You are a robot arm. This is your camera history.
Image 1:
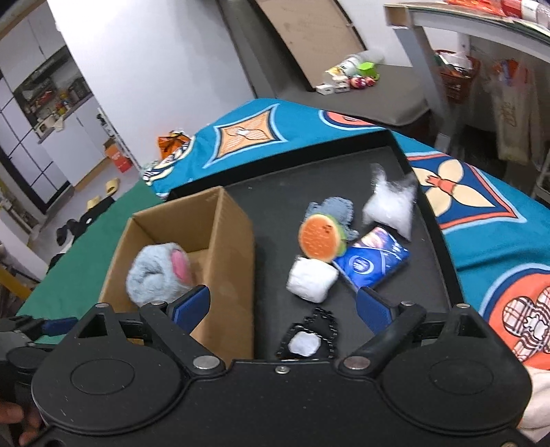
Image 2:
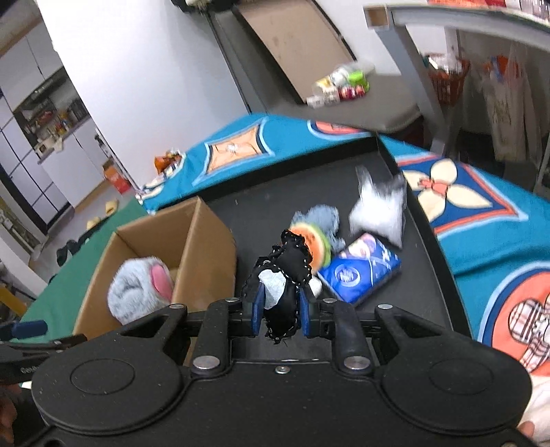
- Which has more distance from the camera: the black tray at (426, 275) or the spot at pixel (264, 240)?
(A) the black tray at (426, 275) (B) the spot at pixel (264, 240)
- (B)
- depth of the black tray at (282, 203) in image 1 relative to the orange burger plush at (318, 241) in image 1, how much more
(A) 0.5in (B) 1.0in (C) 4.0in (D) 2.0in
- (C)
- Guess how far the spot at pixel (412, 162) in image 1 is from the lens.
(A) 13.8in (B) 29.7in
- (A)
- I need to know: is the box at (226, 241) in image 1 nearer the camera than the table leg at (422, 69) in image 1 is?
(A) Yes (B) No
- (A)
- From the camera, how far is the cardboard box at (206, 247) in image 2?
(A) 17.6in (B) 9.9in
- (B)
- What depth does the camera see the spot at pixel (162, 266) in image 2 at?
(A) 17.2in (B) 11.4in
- (B)
